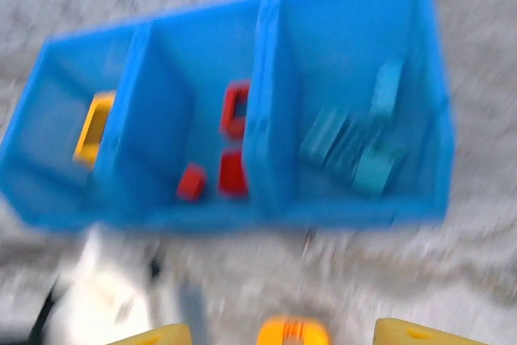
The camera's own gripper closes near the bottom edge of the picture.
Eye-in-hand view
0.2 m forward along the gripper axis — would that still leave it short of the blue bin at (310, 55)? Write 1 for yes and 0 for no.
1
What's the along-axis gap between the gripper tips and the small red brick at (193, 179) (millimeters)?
Approx. 293 mm
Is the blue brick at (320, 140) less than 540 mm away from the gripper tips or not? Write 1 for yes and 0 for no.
1
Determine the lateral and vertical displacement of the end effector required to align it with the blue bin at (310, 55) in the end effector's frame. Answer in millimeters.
39 mm right and 65 mm up
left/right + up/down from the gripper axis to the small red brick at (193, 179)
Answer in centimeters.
9.6 cm left and 6.3 cm down
